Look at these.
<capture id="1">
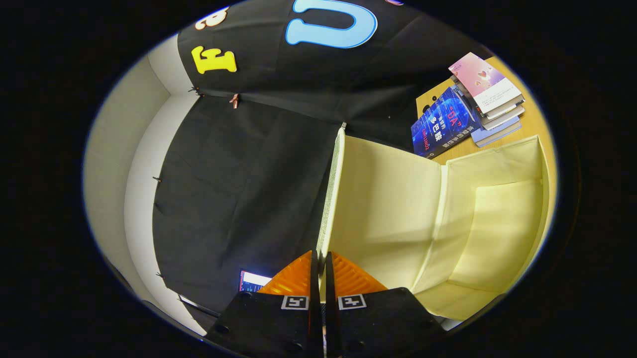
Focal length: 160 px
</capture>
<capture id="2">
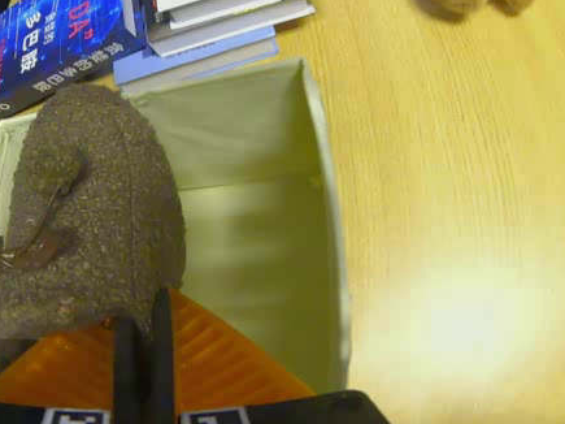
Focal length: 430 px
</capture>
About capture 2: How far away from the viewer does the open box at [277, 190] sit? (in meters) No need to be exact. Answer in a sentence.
The camera sees the open box at [277, 190] at a depth of 0.35 meters.
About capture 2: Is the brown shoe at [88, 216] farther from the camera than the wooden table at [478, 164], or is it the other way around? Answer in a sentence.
Depth comparison of the brown shoe at [88, 216] and the wooden table at [478, 164]: the farther is the wooden table.
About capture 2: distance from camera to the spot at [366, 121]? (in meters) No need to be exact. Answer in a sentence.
As far as I can tell, the spot at [366, 121] is 0.37 meters from the camera.
